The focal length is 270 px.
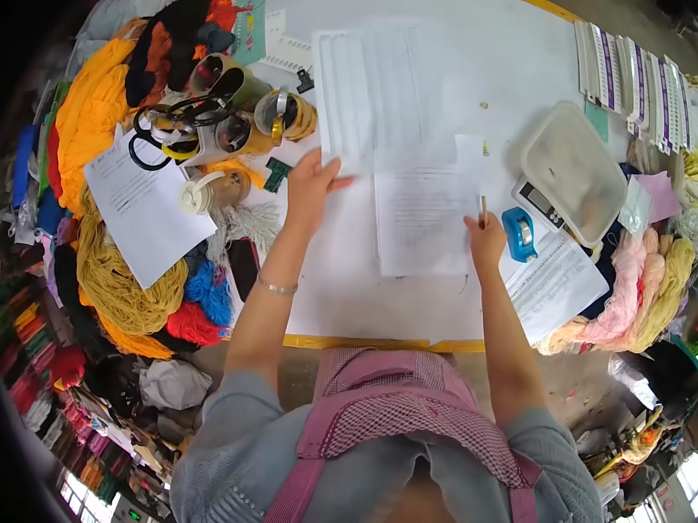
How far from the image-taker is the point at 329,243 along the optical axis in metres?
0.57

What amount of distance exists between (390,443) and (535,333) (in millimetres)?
602

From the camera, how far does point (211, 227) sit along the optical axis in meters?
0.51

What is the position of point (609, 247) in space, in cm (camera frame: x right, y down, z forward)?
(63.1, -4.6, 42.4)

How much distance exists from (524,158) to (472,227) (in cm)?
17.4

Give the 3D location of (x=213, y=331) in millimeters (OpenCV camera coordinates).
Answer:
(-354, 171, 607)

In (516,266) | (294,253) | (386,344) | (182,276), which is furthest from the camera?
(386,344)

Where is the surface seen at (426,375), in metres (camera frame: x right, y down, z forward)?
(0.143, 0.219, 0.462)

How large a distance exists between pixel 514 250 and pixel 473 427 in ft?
1.39

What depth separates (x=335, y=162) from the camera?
0.40 metres

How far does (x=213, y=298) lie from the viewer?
616 mm

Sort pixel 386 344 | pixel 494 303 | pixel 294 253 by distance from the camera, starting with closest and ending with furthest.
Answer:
pixel 294 253 → pixel 494 303 → pixel 386 344

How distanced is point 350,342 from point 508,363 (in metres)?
0.41

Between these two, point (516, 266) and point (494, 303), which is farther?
point (516, 266)

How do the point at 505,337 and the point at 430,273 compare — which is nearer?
the point at 505,337

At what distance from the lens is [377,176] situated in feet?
1.67

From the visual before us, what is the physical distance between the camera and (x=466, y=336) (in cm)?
62.3

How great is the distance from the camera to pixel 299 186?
0.36 metres

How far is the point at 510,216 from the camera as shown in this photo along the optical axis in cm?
47.7

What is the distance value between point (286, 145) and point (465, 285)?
0.51m

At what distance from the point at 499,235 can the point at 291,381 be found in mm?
1822

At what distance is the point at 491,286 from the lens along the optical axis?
425 mm
